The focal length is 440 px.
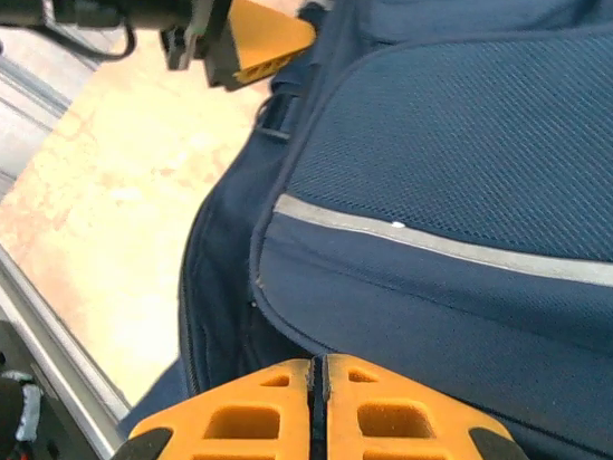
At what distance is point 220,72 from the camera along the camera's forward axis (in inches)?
10.35

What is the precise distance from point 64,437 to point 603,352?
307 millimetres

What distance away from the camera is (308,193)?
0.194m

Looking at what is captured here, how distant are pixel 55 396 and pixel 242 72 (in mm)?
258

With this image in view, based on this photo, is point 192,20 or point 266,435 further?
point 192,20

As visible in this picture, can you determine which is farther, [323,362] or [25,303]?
[25,303]

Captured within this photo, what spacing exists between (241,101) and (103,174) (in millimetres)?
157

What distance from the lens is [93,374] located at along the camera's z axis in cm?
31.2

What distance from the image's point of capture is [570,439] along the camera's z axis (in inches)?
4.35

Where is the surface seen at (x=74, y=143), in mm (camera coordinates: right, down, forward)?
(-245, -91, 465)

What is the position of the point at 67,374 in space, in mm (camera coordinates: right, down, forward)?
(-172, 104, 321)

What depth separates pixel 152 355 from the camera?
294mm

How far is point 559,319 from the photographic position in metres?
0.124

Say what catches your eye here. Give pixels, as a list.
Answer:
- grey-striped pocket (488, 178)

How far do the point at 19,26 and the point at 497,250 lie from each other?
0.718ft

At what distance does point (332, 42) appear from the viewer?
0.249 meters

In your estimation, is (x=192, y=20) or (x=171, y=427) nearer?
(x=171, y=427)

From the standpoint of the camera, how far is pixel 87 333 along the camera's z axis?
334 mm
